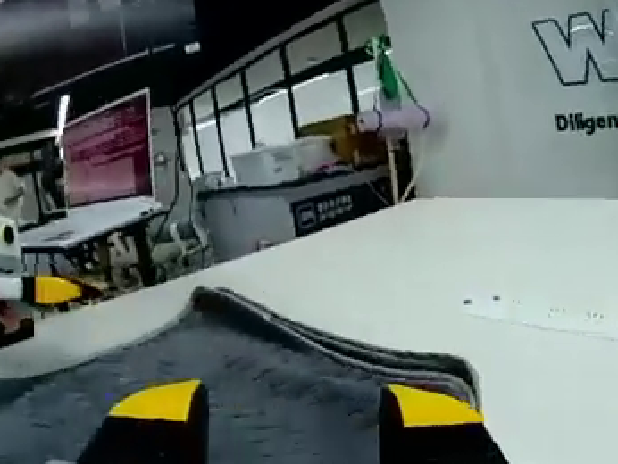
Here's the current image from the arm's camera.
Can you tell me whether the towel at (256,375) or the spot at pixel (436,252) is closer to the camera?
towel at (256,375)

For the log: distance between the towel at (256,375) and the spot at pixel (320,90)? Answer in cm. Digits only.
409.9

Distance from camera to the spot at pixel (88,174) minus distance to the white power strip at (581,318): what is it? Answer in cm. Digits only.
48.9

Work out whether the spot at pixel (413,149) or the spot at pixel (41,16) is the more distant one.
spot at pixel (413,149)

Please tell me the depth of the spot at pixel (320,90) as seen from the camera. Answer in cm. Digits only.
401.8

